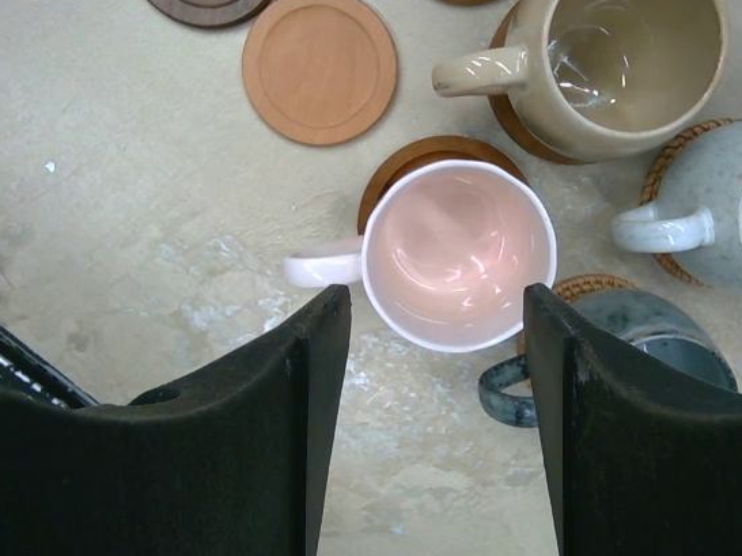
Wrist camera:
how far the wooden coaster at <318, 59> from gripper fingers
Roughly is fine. about 0.21m
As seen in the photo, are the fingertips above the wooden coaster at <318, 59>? no
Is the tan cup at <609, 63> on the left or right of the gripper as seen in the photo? right
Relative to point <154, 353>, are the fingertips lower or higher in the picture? higher
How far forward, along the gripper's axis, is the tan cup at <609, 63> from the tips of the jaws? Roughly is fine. about 0.19m
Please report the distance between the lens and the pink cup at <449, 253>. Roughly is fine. about 0.32m
